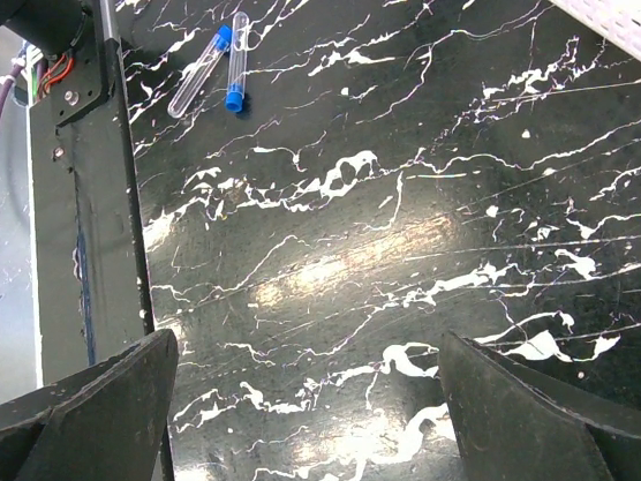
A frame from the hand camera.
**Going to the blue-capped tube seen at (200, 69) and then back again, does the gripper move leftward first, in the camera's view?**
Yes

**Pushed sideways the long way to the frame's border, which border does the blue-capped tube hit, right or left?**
Right

